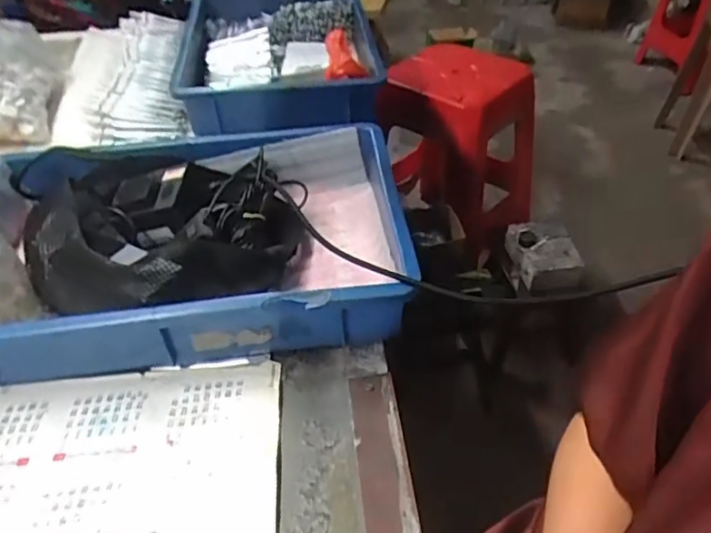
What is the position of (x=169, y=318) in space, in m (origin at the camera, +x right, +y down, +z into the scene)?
(-0.149, 0.042, 0.479)

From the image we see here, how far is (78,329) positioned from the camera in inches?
18.75

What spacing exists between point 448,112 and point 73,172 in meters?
0.930

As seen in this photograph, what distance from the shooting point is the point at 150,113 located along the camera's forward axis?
88.1 cm

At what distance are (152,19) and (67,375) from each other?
35.12 inches

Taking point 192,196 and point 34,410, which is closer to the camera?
point 34,410

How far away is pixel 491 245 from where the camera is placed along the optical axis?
1.252 m

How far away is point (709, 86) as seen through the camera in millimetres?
1694

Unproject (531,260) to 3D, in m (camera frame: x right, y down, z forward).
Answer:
(0.364, -0.012, 1.186)

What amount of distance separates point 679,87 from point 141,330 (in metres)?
1.986

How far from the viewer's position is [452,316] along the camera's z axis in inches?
47.28

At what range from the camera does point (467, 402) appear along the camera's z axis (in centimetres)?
135.0

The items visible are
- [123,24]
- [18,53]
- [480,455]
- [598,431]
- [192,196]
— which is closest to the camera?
[598,431]

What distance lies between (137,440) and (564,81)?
1.943 m

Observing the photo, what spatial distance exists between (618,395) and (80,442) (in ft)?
1.352

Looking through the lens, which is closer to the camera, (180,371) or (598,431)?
(598,431)

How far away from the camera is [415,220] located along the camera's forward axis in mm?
1208

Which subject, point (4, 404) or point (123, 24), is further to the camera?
point (123, 24)

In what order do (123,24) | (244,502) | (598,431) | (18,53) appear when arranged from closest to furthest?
(598,431)
(244,502)
(18,53)
(123,24)

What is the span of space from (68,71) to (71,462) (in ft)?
2.663

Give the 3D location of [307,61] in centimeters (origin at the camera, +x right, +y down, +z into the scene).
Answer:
(-8.7, -37.9, 108.8)

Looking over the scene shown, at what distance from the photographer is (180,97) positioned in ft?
2.851

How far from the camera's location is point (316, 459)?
1.500 ft
